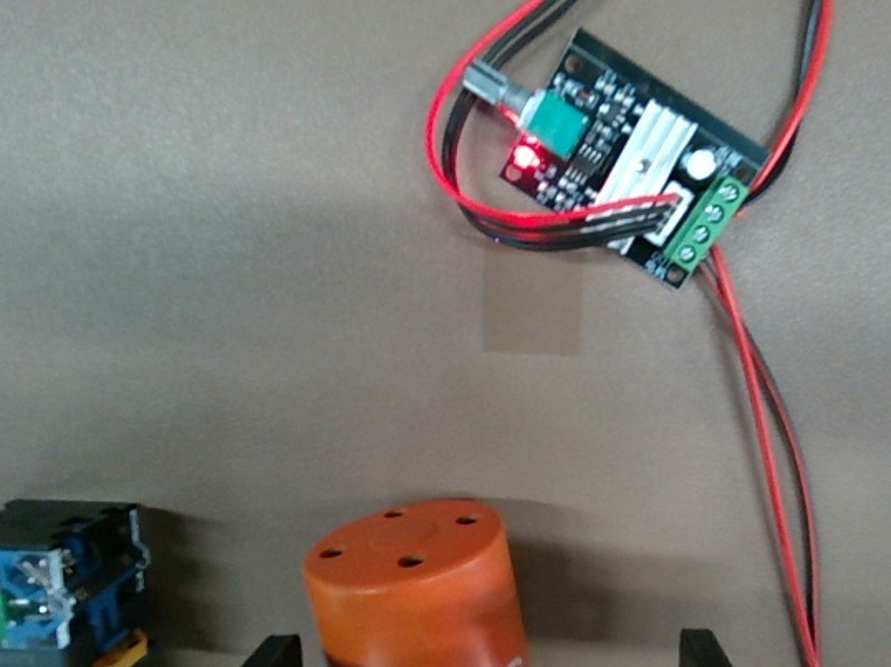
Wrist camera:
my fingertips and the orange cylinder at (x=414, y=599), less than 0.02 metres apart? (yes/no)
No.
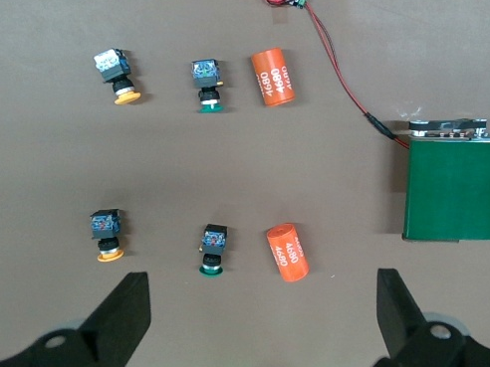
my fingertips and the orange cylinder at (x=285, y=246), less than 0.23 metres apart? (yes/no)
No.
